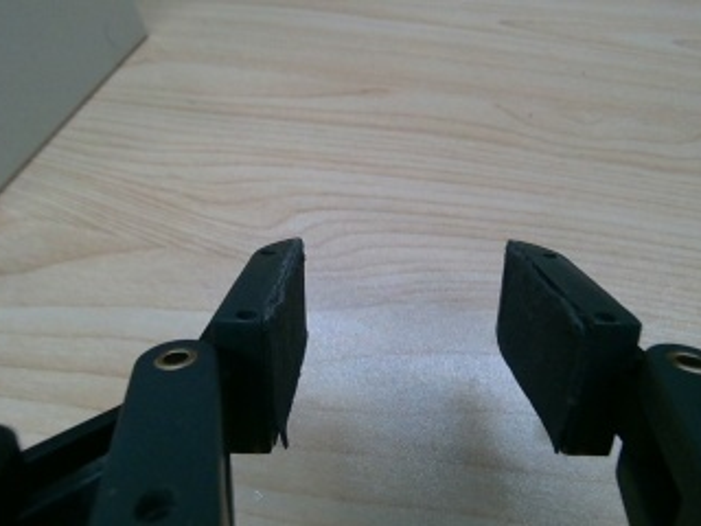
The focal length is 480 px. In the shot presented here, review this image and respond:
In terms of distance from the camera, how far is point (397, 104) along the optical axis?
19.1cm

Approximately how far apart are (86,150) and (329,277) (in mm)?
116

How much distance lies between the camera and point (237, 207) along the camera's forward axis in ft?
0.55

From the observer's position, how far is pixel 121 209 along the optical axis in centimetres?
17.0

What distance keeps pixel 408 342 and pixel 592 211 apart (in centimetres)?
7.8

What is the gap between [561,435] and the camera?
0.08 m

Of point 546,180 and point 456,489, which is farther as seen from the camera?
point 546,180

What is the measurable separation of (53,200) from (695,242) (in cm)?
21.9

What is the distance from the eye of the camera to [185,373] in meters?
0.07

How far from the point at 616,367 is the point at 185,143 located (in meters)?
0.17

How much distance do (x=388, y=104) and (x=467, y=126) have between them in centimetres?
3.3

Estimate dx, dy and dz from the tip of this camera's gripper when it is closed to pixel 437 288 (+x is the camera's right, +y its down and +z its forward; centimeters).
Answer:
(1.4, -0.1, 3.1)

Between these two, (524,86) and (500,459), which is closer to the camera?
(500,459)

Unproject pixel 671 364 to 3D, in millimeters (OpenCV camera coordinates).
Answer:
(46, 15, 67)

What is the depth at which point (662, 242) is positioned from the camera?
0.15 metres

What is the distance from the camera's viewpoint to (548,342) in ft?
0.27

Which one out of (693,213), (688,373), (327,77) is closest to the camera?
(688,373)

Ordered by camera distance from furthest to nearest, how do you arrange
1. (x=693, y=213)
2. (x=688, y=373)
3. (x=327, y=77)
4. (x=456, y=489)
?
1. (x=327, y=77)
2. (x=693, y=213)
3. (x=456, y=489)
4. (x=688, y=373)

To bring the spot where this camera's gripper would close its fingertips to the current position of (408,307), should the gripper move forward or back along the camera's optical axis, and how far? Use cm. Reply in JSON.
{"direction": "forward", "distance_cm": 2.8}

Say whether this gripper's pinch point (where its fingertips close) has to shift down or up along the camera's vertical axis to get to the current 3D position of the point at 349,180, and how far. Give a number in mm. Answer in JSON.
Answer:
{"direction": "up", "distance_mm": 38}

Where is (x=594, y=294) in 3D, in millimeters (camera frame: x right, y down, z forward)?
(41, 5, 78)

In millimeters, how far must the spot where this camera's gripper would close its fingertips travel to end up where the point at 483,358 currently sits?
35

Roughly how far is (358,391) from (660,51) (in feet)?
0.64

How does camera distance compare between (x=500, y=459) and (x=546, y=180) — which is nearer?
(x=500, y=459)

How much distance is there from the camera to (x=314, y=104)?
0.20 m

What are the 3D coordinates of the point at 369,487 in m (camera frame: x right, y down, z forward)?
(0.005, 0.054, 0.114)

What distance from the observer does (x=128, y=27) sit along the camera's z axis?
21.9cm
